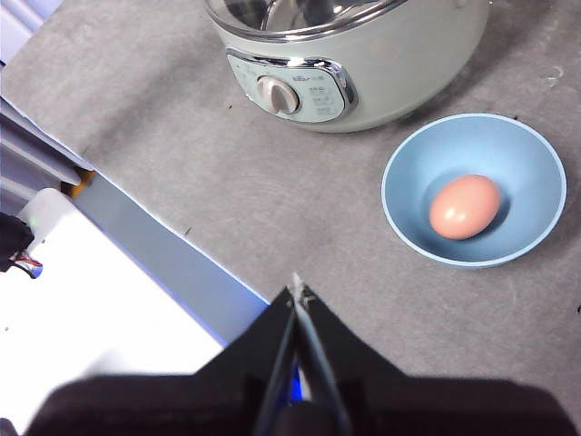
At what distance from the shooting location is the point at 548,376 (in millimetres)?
280

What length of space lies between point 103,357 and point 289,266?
0.705ft

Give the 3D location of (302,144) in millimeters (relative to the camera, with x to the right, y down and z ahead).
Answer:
(5, -75, 428)

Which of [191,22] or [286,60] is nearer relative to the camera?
[286,60]

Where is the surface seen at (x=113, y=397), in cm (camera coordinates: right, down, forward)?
(-2.4, 2.4, 5.4)

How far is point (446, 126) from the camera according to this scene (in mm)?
321

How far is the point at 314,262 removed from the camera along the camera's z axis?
0.371 m

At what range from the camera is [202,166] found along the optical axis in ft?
1.519

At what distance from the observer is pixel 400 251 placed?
0.349 metres

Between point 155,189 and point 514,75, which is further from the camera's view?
point 155,189

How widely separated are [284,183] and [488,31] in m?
0.251

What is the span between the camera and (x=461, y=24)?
0.318m

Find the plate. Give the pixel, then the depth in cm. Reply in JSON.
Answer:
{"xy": [408, 213], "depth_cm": 33.3}

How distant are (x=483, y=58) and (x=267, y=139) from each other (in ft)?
0.747

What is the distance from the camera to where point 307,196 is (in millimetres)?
401

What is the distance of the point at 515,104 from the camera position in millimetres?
366

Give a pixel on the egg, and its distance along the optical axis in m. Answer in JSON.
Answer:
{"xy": [464, 205], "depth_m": 0.306}

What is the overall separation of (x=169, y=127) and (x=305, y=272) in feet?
0.880

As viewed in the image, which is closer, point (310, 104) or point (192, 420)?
point (192, 420)
